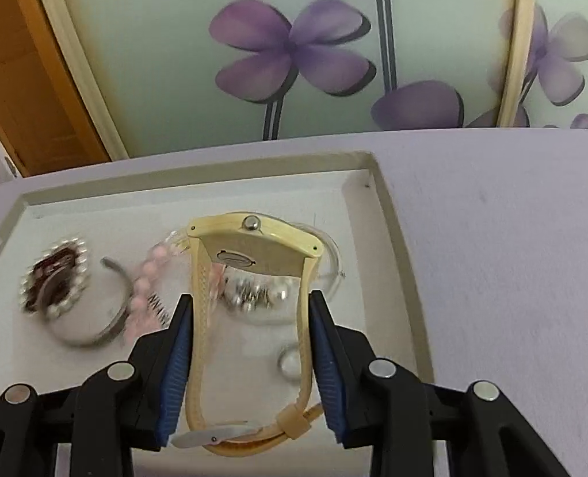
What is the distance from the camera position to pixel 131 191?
25.1 centimetres

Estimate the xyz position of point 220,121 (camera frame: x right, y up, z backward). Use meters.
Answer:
(-0.138, 0.224, -0.643)

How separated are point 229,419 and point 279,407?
2.5 centimetres

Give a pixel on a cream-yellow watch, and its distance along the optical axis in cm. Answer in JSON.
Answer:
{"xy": [252, 254], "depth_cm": 12.5}

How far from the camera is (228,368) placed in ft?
0.564

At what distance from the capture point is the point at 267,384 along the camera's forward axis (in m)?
0.165

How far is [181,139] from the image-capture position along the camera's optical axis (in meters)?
0.671

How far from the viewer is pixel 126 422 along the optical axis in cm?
6.3

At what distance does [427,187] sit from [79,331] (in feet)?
0.836

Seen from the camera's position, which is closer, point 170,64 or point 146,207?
point 146,207

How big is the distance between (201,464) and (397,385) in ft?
0.386

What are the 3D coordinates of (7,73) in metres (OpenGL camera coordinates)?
(-1.149, 0.661, -0.971)

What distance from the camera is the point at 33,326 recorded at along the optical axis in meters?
0.188

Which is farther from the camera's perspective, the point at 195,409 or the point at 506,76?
the point at 506,76

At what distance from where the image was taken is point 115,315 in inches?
7.62

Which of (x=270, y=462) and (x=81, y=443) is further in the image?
(x=270, y=462)

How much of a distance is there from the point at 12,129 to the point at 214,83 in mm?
1329

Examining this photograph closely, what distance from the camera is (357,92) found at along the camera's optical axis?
0.602 metres

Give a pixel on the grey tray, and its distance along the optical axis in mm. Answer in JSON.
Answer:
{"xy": [397, 242], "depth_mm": 189}
